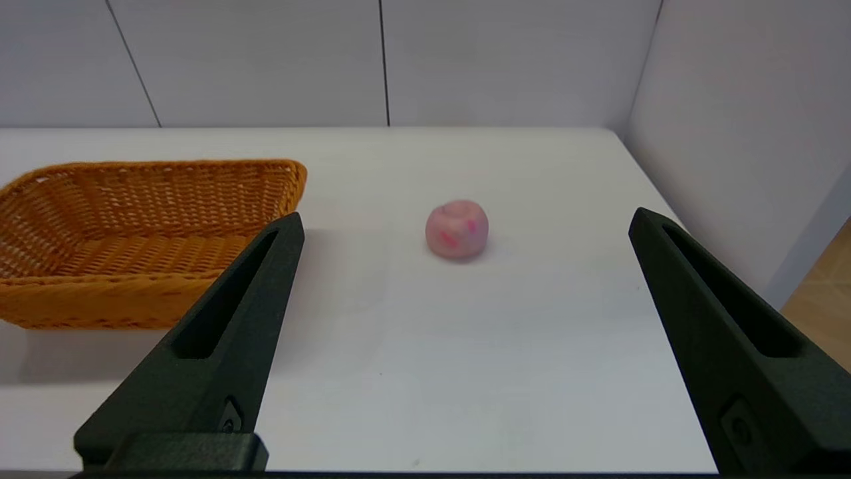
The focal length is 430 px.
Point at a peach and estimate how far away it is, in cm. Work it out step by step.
Location: (456, 228)
Endpoints: (425, 230), (488, 230)
Size in the image = 488 - 425 = 63 px
Actual size ≈ 6.2 cm
Depth = focal length × actual size / size in the image = 430 × 6.2 / 63 = 42.3 cm
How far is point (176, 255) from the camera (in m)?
0.446
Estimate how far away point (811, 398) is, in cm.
6.8
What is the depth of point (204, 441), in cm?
6.1
